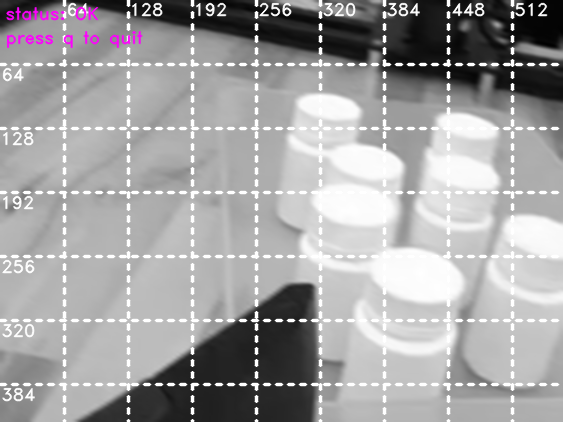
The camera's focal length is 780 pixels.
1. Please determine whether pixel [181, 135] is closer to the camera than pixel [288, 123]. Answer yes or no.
No.
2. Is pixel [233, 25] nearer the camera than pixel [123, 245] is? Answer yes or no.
No.
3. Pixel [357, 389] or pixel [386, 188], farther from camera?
Given pixel [357, 389] and pixel [386, 188], the farther one from the lens is pixel [386, 188].
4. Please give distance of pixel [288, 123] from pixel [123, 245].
A string stretched from pixel [288, 123] to pixel [123, 245] would measure 11.3 cm.
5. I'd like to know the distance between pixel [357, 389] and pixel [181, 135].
Pixel [181, 135] lies at a distance from pixel [357, 389] of about 28.7 cm.
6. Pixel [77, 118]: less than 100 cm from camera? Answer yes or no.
Yes.
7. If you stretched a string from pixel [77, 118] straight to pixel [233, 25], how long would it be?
A string stretched from pixel [77, 118] to pixel [233, 25] would measure 25.5 cm.
